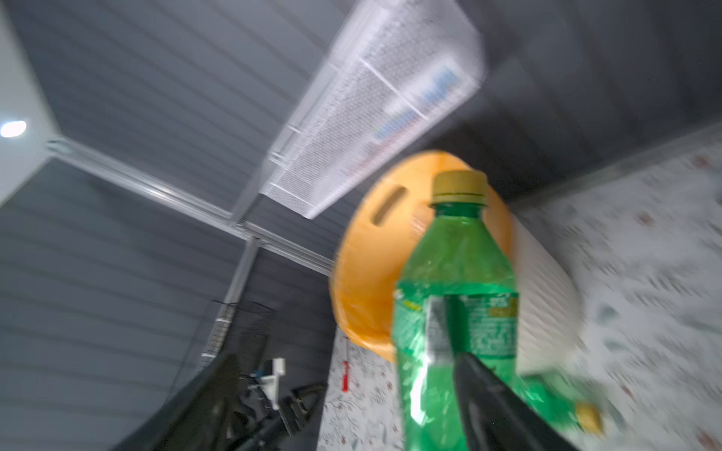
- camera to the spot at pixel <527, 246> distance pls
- That's 30.3 centimeters.
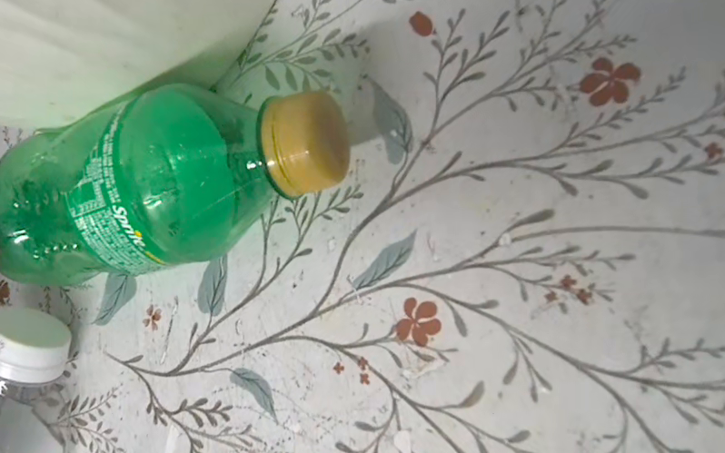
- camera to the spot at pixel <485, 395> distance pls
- That's 20.0 centimeters.
